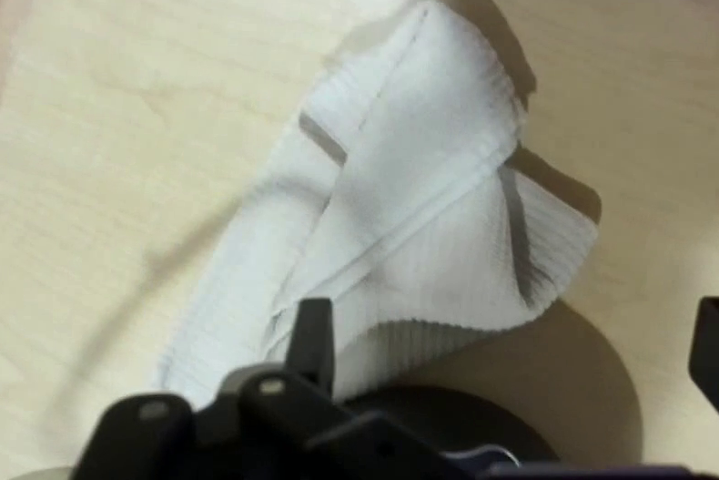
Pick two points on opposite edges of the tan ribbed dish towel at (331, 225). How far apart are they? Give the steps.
Physical span: about 15.2 cm
Endpoints: (275, 148), (430, 359)
Apparent span = sqrt((430 - 275)^2 + (359 - 148)^2) = 262 px
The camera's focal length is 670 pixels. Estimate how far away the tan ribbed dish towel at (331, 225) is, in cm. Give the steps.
Distance = focal length * physical span / apparent span = 670 * 15.2 / 262 = 38.9 cm
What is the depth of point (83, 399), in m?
0.398
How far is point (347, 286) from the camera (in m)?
0.370
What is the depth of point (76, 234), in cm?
38.2
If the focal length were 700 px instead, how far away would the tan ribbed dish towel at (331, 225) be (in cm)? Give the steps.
Distance = focal length * physical span / apparent span = 700 * 15.2 / 262 = 40.6 cm
